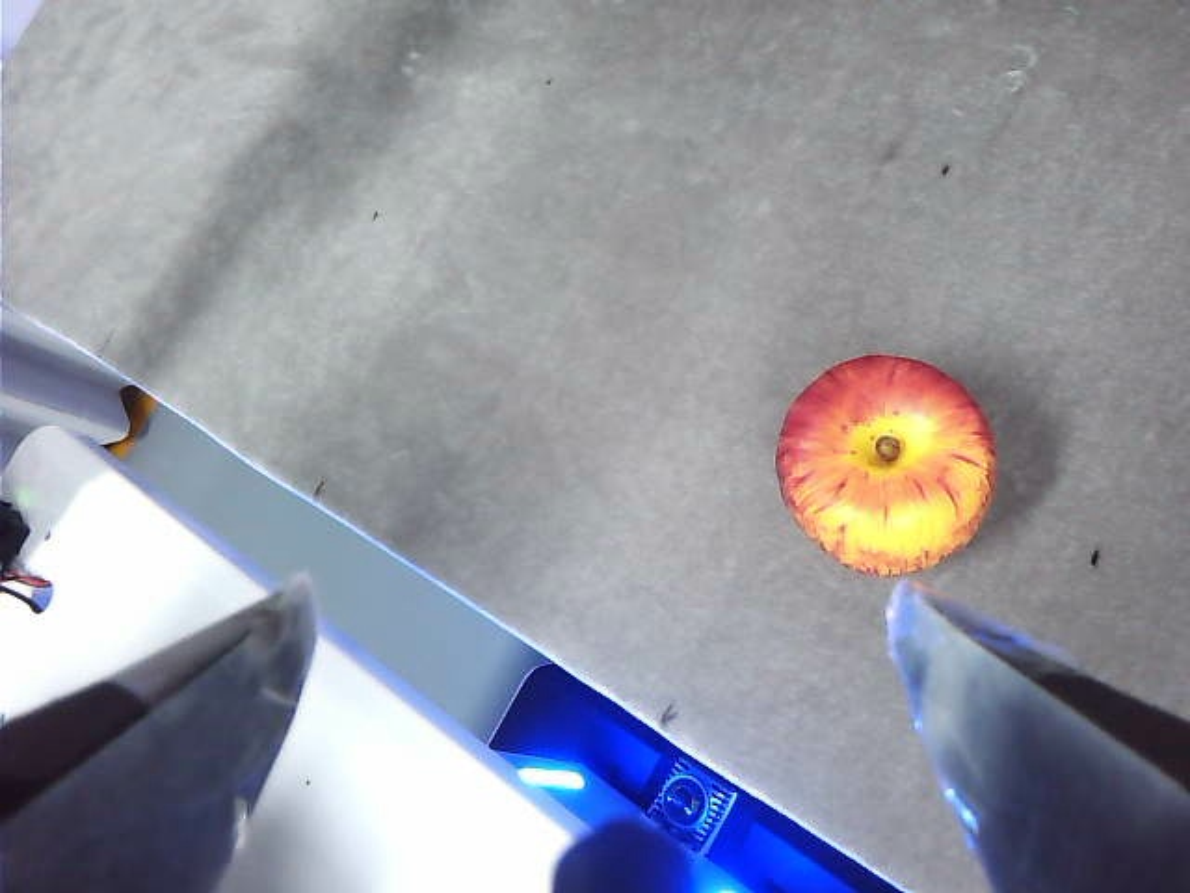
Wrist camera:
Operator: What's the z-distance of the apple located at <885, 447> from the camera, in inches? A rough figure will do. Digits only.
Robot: 11
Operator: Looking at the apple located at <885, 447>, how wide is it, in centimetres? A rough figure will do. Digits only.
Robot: 7
